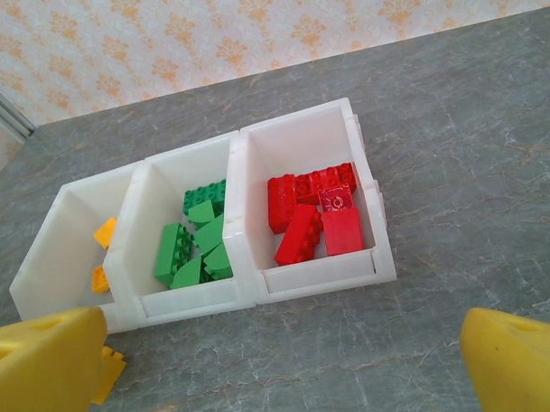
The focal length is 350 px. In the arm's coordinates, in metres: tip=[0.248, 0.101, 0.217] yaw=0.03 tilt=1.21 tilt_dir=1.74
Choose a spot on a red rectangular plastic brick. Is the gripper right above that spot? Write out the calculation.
Red rectangular plastic brick: at (343, 230)
Going straight down, the gripper lands: below the picture
Offset right in the picture ~ -0.006 m
Offset up in the picture ~ 0.143 m
Picture right, in the arm's axes = (cos(yaw), sin(yaw)) = (cos(0.03), sin(0.03)) = (1.000, 0.030)
Picture up, in the arm's axes = (-sin(yaw), cos(yaw)) = (-0.030, 1.000)
Move = offset right * picture right + offset up * picture up = -0.006 * (1.000, 0.030) + 0.143 * (-0.030, 1.000) = (-0.010, 0.143) m
Target = tip + move = (0.248, 0.101) + (-0.010, 0.143) = (0.238, 0.244) m
Distance to move = sqrt((-0.010)**2 + 0.143**2) = 0.143 m
Lined up (within 0.02 m)? 0.143 >= 0.02, so no
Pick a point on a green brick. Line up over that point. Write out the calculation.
Green brick: at (174, 253)
Going straight down, the gripper lands: below the picture
Offset right in the picture ~ -0.181 m
Offset up in the picture ~ 0.159 m
Picture right, in the arm's axes = (cos(yaw), sin(yaw)) = (cos(0.03), sin(0.03)) = (1.000, 0.030)
Picture up, in the arm's axes = (-sin(yaw), cos(yaw)) = (-0.030, 1.000)
Move = offset right * picture right + offset up * picture up = -0.181 * (1.000, 0.030) + 0.159 * (-0.030, 1.000) = (-0.186, 0.154) m
Target = tip + move = (0.248, 0.101) + (-0.186, 0.154) = (0.062, 0.255) m
Distance to move = sqrt((-0.186)**2 + 0.154**2) = 0.241 m
Lined up already (within 0.02 m)? 0.241 >= 0.02, so no
